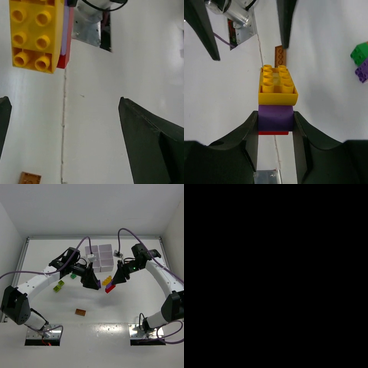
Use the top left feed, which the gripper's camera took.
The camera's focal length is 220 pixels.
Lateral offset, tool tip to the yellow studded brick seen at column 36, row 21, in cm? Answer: 1.5 to the left
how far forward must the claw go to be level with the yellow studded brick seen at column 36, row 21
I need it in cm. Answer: 2.7
